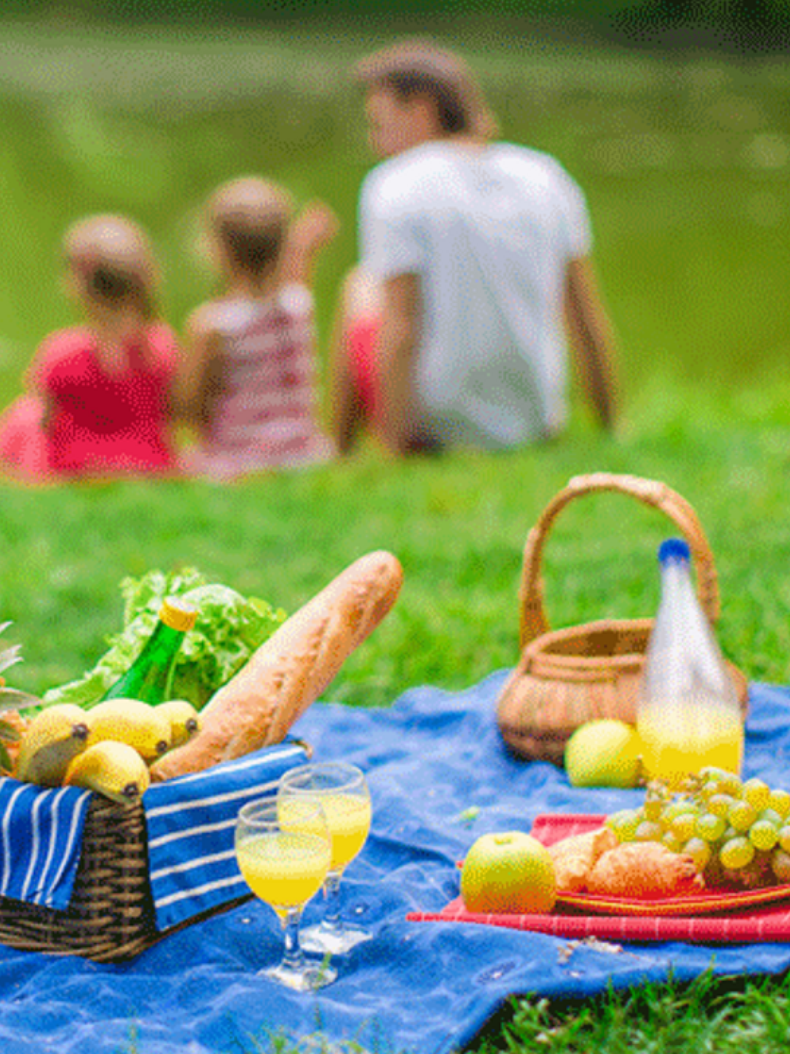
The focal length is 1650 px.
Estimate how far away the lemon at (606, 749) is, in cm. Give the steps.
Opposite edges: (563, 753), (640, 753)
Real size ≈ 16.9 cm
Apparent size = 640 - 563 = 77 px
Depth = focal length · real size / apparent size = 1650 · 16.9 / 77 = 362.1 cm
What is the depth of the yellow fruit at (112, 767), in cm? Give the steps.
Opposite edges: (73, 759), (149, 785)
Real size ≈ 14.4 cm
Apparent size = √((149 - 73)² + (785 - 759)²) = 80 px
Depth = focal length · real size / apparent size = 1650 · 14.4 / 80 = 297.0 cm
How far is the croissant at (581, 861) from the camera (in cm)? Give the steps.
Opposite edges: (552, 863), (619, 842)
Real size ≈ 13.0 cm
Apparent size = √((619 - 552)² + (863 - 842)²) = 70 px
Depth = focal length · real size / apparent size = 1650 · 13.0 / 70 = 306.4 cm
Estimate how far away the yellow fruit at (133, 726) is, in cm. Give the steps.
Opposite edges: (86, 713), (169, 739)
Real size ≈ 16.4 cm
Apparent size = √((169 - 86)² + (739 - 713)²) = 87 px
Depth = focal length · real size / apparent size = 1650 · 16.4 / 87 = 311.0 cm
